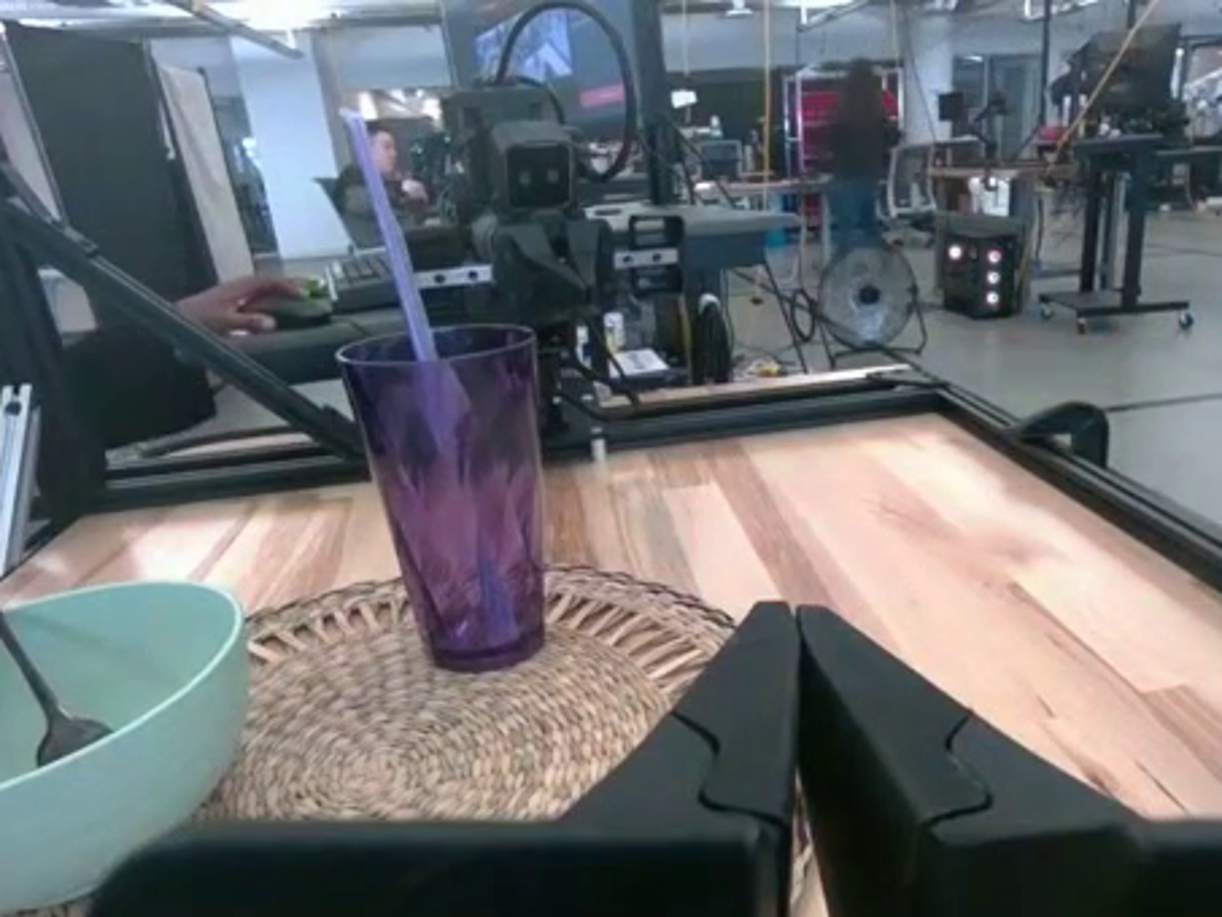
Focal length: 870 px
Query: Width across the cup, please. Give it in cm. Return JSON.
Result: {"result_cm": 7.2}
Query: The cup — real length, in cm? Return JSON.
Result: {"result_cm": 16.9}
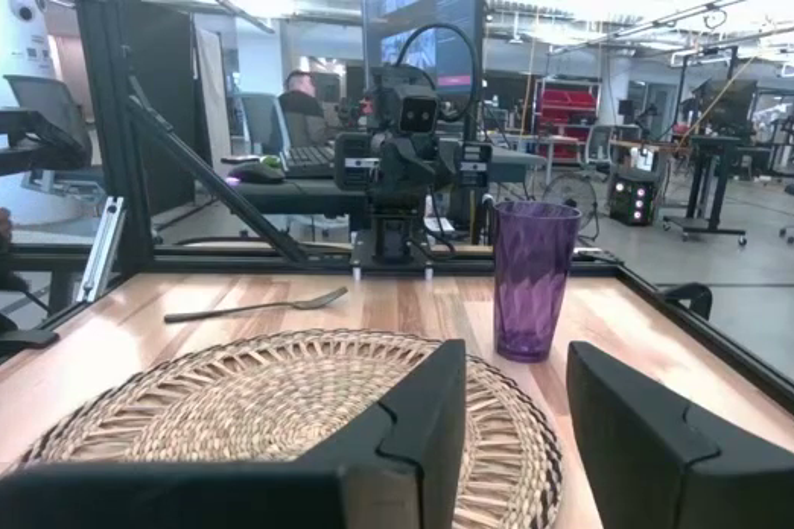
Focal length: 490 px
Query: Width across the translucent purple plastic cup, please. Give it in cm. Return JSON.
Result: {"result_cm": 6.9}
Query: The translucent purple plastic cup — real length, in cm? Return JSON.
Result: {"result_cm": 16.5}
